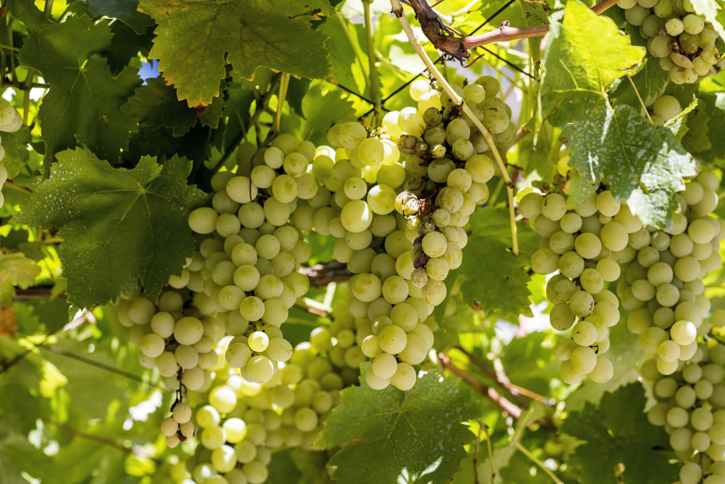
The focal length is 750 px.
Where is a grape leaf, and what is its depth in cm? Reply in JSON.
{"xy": [115, 223], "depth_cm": 52.1}
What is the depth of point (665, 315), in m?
0.52
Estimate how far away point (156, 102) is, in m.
0.53
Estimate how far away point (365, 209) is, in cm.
49.7
